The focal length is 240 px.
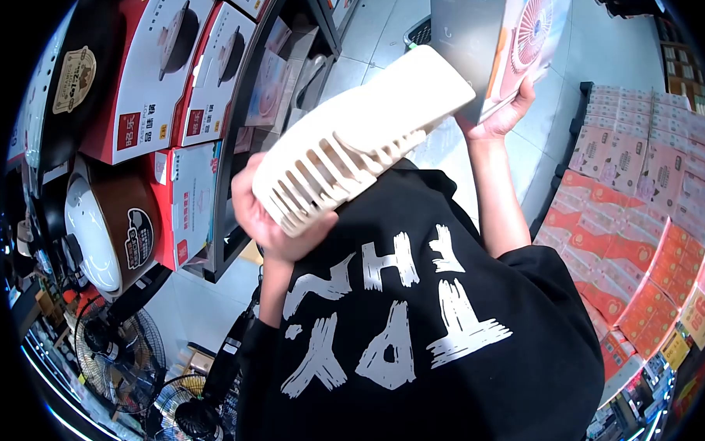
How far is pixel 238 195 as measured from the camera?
0.629ft

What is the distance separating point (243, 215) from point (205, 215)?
0.303m

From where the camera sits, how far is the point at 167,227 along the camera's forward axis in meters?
0.322

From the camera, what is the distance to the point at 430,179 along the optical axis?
47.7cm

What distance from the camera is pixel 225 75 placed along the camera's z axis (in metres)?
0.310

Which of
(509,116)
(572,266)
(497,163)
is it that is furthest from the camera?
(572,266)

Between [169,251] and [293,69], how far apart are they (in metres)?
0.639

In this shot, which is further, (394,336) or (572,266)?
(572,266)

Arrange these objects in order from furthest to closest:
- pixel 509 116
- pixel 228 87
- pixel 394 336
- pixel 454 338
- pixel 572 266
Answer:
pixel 572 266 → pixel 228 87 → pixel 509 116 → pixel 394 336 → pixel 454 338

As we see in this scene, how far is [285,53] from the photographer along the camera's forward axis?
0.627 m

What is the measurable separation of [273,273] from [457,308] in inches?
8.48

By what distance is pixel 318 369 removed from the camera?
0.177 m

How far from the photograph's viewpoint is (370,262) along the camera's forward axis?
0.898 ft

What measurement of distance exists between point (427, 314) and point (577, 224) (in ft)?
4.671

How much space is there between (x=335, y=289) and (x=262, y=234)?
9.9 centimetres

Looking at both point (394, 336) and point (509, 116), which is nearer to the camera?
point (394, 336)

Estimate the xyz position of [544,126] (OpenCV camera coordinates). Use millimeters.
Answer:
(1318, -668, 1168)

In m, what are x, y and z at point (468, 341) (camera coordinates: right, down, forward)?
(0.091, 0.097, 0.157)

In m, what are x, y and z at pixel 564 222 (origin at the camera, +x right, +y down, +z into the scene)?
(1.289, 0.002, 1.036)

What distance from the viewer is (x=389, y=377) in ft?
0.519

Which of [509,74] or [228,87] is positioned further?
[228,87]

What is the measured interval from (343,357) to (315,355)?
0.092 feet

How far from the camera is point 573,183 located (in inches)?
39.58
